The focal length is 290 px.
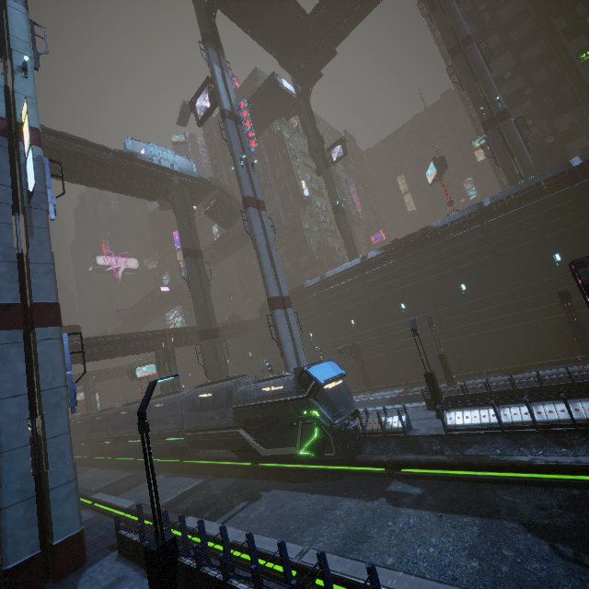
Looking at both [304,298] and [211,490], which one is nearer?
[211,490]

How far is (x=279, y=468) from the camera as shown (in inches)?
711

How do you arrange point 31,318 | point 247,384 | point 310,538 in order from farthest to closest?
point 247,384 > point 31,318 > point 310,538

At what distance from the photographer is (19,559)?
32.1ft

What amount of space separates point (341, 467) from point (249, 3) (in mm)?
42782

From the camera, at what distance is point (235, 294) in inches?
2689

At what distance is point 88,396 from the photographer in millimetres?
53844

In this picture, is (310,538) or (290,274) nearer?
(310,538)

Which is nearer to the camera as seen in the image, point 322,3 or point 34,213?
point 34,213

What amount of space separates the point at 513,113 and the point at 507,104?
129 cm

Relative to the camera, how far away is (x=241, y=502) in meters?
15.2

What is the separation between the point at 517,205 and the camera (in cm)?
2405

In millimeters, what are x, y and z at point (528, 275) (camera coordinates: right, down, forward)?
(18653, -1502, 23453)

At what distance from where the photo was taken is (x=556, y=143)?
29484mm

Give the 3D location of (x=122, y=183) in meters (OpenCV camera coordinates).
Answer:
(-18.78, -12.13, 32.22)

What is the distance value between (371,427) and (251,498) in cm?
740

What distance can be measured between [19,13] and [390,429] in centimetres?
2993

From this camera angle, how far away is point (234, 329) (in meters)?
42.6

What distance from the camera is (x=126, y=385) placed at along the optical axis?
74.2 meters

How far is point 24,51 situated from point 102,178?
16.6 metres

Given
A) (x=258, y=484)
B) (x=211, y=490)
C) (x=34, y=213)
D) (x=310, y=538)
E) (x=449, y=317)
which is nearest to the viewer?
(x=310, y=538)

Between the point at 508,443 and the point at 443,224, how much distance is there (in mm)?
20728

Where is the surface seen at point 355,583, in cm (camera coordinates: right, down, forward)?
(153, 719, 734)
